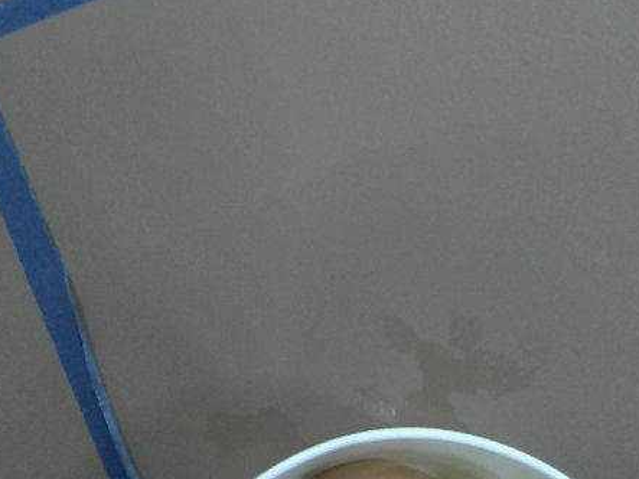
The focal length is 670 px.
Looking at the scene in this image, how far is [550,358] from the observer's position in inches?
7.33

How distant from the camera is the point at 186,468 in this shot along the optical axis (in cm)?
18.0

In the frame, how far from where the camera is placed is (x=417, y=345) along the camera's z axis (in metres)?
0.186

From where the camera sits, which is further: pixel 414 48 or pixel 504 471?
pixel 414 48

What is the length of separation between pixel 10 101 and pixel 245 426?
0.112 metres

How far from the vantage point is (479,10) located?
0.201m

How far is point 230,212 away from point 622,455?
0.418 feet

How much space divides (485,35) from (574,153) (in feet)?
0.148

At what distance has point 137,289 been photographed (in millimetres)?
187

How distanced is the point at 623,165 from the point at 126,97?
0.147 meters

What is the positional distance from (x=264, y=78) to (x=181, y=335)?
77 millimetres

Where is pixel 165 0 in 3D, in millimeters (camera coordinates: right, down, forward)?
(-46, -71, 199)

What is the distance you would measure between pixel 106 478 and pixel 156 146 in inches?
3.51

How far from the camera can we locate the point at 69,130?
0.632ft

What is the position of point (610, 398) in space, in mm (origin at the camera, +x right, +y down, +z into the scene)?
(81, 44, 185)

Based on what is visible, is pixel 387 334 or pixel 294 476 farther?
pixel 387 334

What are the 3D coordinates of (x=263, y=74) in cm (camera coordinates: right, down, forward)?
(-1.6, -4.9, 19.6)

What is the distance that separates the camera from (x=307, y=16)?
0.654 feet

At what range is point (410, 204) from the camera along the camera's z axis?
0.192 metres

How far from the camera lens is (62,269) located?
0.187 meters

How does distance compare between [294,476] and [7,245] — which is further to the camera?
[7,245]
